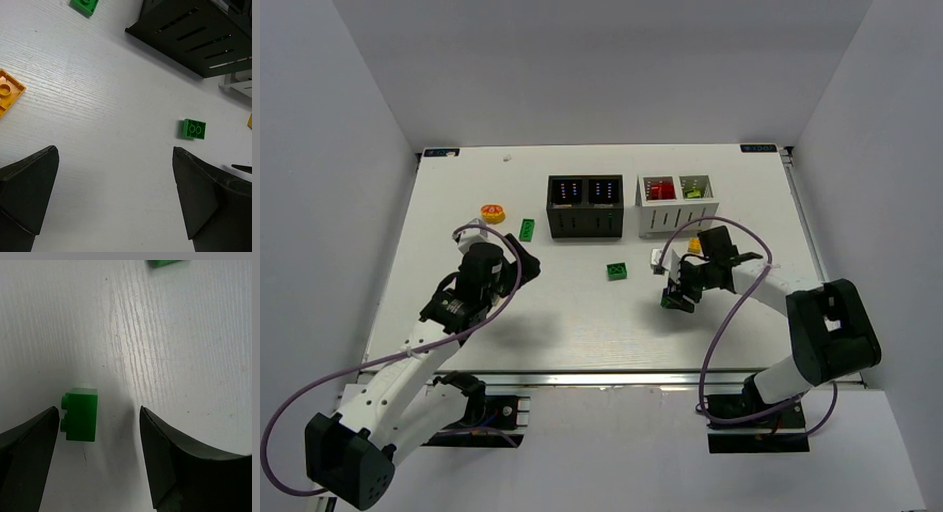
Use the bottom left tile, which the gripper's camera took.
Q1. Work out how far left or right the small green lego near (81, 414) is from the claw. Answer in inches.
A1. 0.4 in to the left

